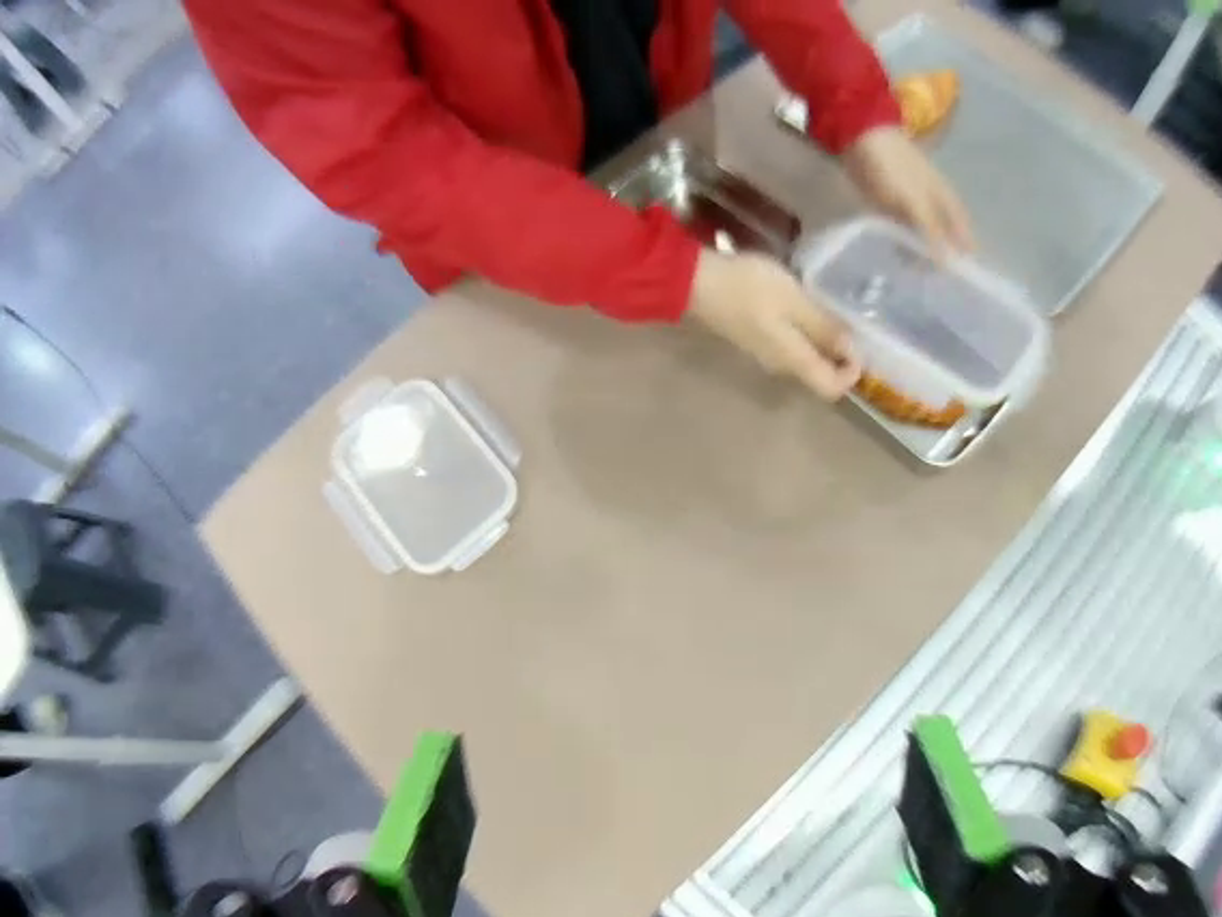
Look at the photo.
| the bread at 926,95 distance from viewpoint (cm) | 78.8 |
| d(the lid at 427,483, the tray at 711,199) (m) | 0.422 |
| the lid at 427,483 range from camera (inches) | 28.6 |
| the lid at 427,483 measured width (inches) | 5.5 |
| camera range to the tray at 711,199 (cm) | 79.3 |
